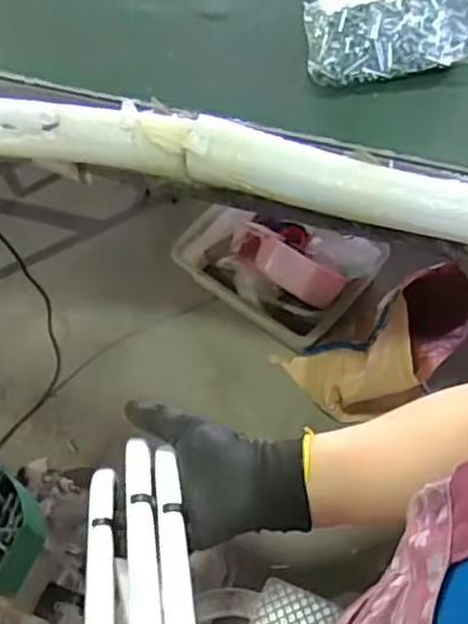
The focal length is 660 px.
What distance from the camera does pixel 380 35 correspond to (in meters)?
0.903

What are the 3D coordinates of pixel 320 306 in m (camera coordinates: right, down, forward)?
(0.232, -0.012, 1.718)

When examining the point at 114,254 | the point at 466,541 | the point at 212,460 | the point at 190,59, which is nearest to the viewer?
the point at 466,541

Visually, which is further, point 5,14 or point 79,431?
point 79,431

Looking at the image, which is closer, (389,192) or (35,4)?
(389,192)

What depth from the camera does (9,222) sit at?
214.1cm

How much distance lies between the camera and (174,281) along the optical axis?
1.897 meters

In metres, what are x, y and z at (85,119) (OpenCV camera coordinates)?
(-0.195, -0.255, 0.906)

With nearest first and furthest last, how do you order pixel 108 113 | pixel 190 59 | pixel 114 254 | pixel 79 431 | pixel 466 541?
pixel 466 541 → pixel 108 113 → pixel 190 59 → pixel 79 431 → pixel 114 254

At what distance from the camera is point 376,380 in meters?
1.334

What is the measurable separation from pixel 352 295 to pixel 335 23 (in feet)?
2.898

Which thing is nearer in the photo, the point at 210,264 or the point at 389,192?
the point at 389,192

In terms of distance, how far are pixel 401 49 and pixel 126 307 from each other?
1198 mm

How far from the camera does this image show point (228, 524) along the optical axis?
434 millimetres

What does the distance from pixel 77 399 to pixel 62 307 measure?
0.303 meters

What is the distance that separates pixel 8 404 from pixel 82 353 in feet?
0.783

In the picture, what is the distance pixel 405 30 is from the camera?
90.1 cm

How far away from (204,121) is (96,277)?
3.541 ft

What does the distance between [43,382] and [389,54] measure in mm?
1408

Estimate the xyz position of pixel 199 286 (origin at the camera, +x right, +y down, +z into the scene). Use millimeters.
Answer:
(-94, -69, 1894)

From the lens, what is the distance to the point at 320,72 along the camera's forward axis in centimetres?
91.3

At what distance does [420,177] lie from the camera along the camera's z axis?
0.782 metres

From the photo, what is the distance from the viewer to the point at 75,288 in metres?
1.880
